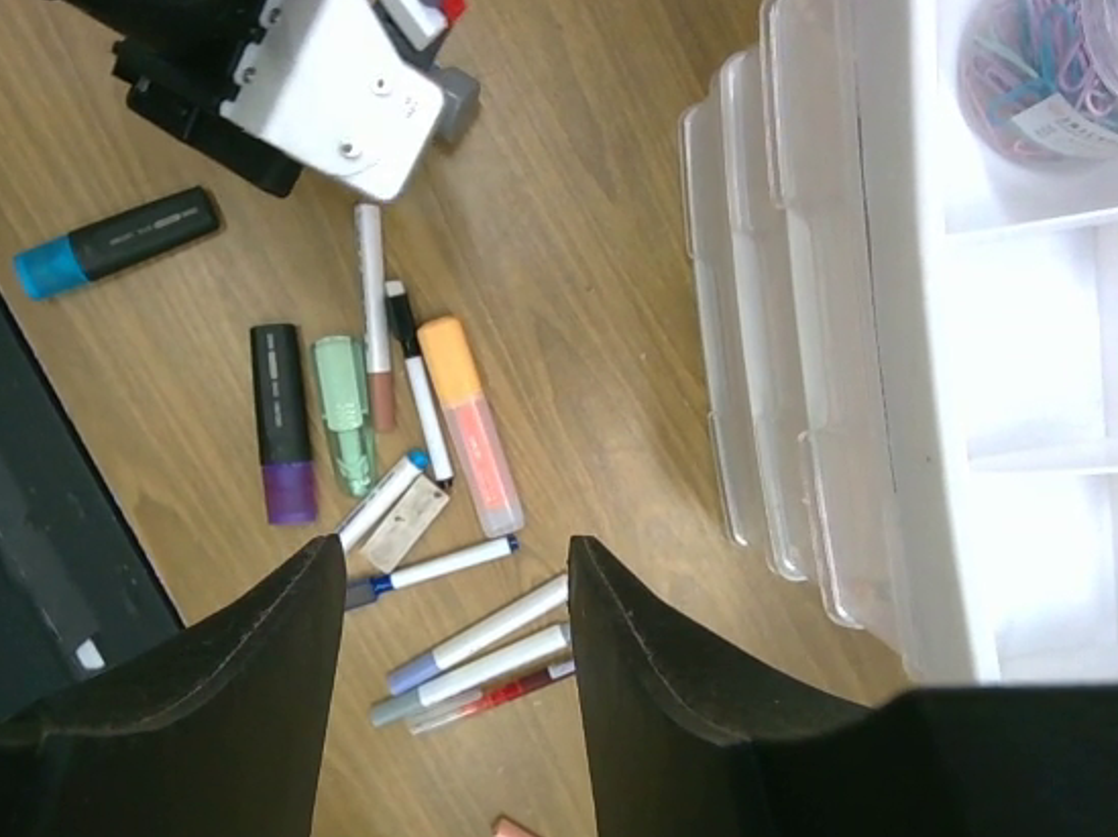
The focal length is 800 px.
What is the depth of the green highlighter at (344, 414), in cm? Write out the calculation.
Actual size ≈ 8.5 cm
Edges: (336, 336), (354, 496)
Size in pixels = √((354 - 336)² + (496 - 336)²) = 161 px
Distance = focal length × actual size / size in pixels = 800 × 8.5 / 161 = 42.2 cm
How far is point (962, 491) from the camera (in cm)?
20.8
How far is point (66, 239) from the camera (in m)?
0.409
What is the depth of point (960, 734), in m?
0.033
